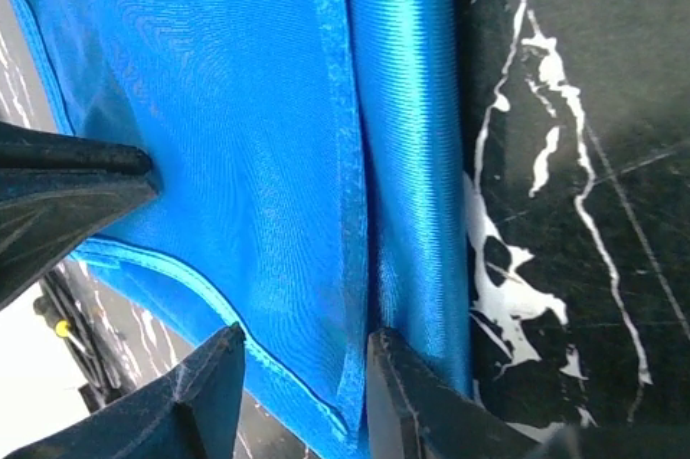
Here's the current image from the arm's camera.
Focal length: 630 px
Laterally, the cloth at (195, 30) lies away from the gripper tips by 3cm to the left.
The cloth at (195, 30) appears at a camera distance of 16cm.
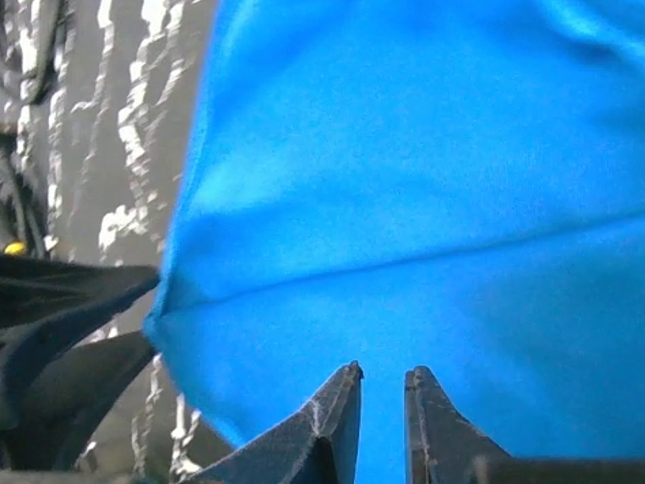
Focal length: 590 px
Laterally, the cloth at (546, 181) lies away from the gripper tips by 5cm to the right.
The cloth at (546, 181) appears at a camera distance of 17cm.
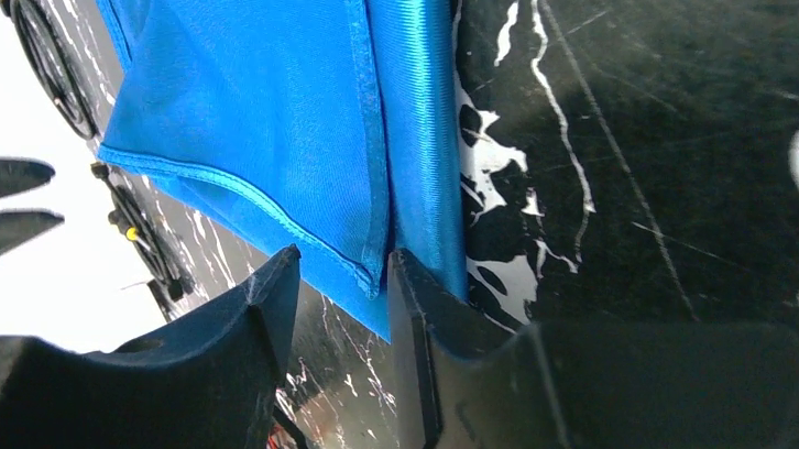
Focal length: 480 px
Laterally, the cloth at (249, 115) lies away from the gripper tips by 4cm to the left.
The cloth at (249, 115) appears at a camera distance of 18cm.
